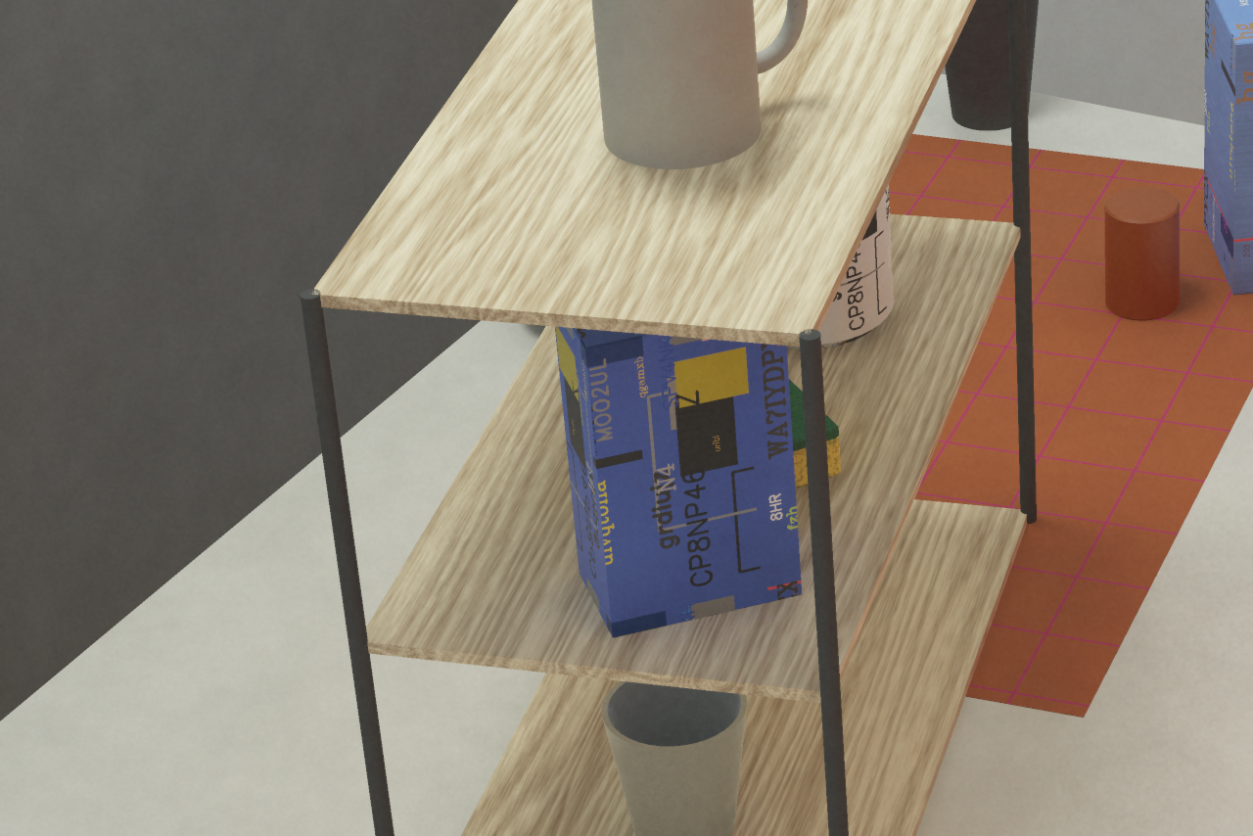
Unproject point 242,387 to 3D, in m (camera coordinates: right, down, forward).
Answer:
(-0.272, -0.022, 2.639)

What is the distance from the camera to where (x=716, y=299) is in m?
1.632

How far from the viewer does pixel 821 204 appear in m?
1.699

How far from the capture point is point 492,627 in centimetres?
176.4

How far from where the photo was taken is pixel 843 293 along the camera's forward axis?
1.940 meters

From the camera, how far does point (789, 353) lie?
1.959 metres

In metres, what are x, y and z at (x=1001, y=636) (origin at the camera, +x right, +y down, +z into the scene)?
(0.208, 0.121, 2.064)

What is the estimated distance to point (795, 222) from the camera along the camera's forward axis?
168.6 centimetres

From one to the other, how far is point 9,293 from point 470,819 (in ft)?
2.027

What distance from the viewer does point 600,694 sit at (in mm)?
2035

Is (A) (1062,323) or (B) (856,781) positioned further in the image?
(A) (1062,323)

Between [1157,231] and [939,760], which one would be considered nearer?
[939,760]

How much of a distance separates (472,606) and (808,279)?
0.256 m

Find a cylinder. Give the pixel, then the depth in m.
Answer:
[1141, 253], 2.318 m

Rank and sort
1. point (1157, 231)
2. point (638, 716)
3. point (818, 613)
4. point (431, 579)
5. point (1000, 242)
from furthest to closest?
point (1157, 231) → point (1000, 242) → point (638, 716) → point (431, 579) → point (818, 613)

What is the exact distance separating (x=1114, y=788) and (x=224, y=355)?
2.924 feet

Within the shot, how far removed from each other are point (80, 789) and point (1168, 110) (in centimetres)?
114.7

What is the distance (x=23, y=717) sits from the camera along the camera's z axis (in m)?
2.070
